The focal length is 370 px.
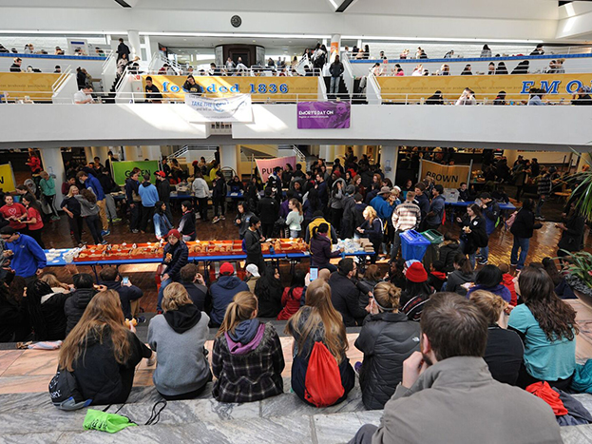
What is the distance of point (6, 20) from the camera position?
18.1 m

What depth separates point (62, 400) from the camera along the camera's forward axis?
9.30ft

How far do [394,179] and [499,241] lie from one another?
196 inches

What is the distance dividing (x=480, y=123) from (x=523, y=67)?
233 inches

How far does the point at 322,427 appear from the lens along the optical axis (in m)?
2.47

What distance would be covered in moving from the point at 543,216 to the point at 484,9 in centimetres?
1377

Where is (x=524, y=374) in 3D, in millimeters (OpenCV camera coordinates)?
(1867, 1247, 3077)

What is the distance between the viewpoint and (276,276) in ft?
18.9

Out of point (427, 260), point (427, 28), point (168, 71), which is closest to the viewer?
point (427, 260)

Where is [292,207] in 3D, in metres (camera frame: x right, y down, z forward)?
(-0.09, -0.32, 8.40)

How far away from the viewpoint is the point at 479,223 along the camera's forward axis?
778cm

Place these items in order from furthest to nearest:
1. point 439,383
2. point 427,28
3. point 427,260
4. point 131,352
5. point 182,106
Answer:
point 427,28 > point 182,106 > point 427,260 > point 131,352 > point 439,383

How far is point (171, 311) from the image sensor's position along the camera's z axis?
10.2 feet

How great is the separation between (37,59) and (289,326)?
19.7m

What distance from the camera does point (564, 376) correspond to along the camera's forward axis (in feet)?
10.1

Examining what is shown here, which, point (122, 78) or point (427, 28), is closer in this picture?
point (122, 78)

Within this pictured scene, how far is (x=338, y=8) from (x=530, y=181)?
41.1ft

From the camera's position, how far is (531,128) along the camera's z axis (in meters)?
11.4

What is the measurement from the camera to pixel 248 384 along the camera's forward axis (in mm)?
3063

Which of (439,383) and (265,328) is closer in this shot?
(439,383)

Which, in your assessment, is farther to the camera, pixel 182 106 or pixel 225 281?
pixel 182 106

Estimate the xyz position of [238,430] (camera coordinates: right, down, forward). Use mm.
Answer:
(-389, 1390, 2458)

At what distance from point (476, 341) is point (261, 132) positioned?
11697 mm
